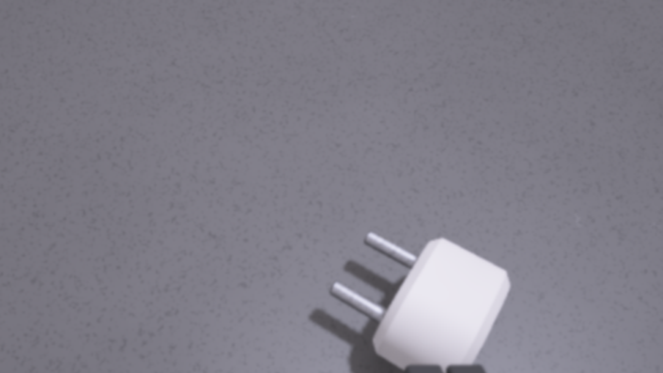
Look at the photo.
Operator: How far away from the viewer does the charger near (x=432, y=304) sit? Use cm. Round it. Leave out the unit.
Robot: 14
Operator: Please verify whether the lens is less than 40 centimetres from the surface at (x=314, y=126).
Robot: Yes.
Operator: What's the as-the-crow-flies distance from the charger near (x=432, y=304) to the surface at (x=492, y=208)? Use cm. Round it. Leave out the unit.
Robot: 6
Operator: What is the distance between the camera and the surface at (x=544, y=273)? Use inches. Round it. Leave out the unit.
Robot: 7
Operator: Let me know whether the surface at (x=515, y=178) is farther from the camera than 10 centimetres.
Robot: Yes.
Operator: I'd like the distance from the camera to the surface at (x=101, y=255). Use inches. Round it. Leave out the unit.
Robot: 6
